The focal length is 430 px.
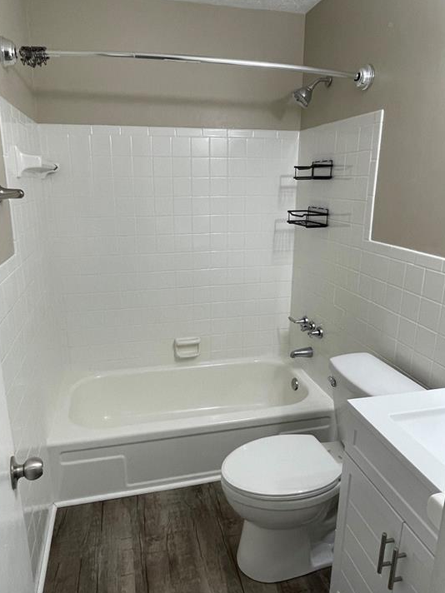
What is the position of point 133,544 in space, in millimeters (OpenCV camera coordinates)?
(-384, 1074, 1842)

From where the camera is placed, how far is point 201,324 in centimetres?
277

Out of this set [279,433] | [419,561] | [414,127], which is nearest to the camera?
[419,561]

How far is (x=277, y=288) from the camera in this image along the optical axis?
110 inches

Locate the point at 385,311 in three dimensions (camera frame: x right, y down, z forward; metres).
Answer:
(0.68, 0.06, 1.78)

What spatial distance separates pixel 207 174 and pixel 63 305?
1.14 metres

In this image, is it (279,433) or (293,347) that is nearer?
(279,433)

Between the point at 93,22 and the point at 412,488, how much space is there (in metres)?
2.47

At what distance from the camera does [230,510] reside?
2.02m

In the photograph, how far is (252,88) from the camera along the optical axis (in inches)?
97.2

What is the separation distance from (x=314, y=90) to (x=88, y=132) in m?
1.24

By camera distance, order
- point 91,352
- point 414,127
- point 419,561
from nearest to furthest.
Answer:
point 419,561 < point 414,127 < point 91,352

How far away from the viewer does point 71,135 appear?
91.3 inches

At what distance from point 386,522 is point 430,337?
0.69 meters

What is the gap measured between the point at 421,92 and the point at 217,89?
124 cm

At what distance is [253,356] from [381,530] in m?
1.81

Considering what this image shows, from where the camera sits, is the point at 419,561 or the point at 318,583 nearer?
the point at 419,561

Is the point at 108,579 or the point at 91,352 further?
the point at 91,352

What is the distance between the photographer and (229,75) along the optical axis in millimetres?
2420

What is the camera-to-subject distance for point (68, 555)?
1.78 meters

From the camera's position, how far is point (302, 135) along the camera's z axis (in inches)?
101

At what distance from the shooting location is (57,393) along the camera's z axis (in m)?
2.36

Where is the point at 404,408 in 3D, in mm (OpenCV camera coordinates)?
(507, 312, 1182)
